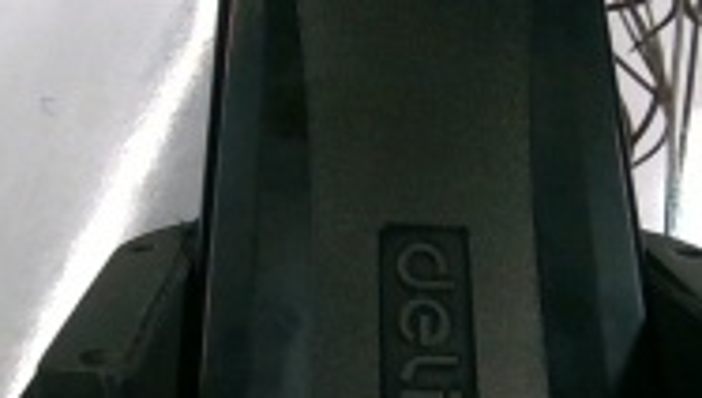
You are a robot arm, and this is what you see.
Let me know how far beyond the point at x=366, y=204 the point at x=39, y=110 sits along the viewing direction.
4.7 centimeters
Looking at this photo, what's the depth of the point at x=459, y=28?
9.3 centimeters
What is the direct line distance between the point at x=366, y=204 and the point at x=39, y=110?
7.1 centimeters
If I'm looking through this camera, how far away is the point at x=294, y=107?
8.7 centimeters
What distance is the point at x=463, y=373 from the camera at?
7.6 centimeters
Guess how far the point at x=50, y=39 is from the lens.
13.5 centimeters
